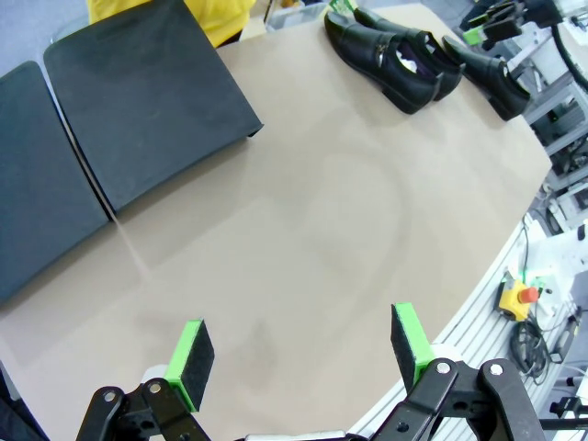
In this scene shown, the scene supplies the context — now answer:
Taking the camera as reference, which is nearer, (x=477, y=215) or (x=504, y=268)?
(x=477, y=215)

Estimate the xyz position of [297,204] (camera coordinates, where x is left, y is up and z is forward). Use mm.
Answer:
(-3, 30, 468)

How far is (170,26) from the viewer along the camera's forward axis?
1.228 feet

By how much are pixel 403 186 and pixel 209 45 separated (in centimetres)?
37.2

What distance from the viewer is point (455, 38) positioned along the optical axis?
758 millimetres

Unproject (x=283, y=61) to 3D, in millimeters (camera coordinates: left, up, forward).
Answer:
(21, 292, 544)

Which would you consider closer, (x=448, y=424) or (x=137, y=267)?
(x=137, y=267)

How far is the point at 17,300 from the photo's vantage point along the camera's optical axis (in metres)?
0.32

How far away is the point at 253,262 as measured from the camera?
1.401ft

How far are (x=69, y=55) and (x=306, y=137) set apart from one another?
0.37 meters

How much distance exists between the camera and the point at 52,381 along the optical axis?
304mm

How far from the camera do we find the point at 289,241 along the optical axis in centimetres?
44.9

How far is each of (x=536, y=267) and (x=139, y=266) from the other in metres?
0.87

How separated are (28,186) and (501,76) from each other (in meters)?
0.91

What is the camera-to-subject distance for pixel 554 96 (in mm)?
1605

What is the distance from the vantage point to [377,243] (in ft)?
1.59

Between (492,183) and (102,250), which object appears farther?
(492,183)

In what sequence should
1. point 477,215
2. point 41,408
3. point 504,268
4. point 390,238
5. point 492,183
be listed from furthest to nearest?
point 504,268, point 492,183, point 477,215, point 390,238, point 41,408

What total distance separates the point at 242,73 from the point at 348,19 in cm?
26.4

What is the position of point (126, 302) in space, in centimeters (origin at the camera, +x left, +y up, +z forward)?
(20.7, -9.4, 36.6)

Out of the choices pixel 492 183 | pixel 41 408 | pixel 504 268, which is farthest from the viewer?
pixel 504 268

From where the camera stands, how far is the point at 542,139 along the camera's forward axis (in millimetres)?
1977

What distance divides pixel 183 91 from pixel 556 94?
2320 millimetres
